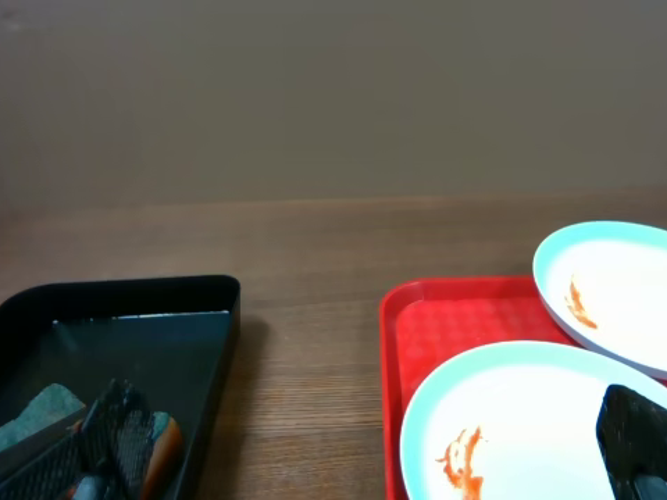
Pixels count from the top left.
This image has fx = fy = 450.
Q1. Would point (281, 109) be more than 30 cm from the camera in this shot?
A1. yes

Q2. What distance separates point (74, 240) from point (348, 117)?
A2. 34.8 cm

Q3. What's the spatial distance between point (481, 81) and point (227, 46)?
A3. 29.7 cm

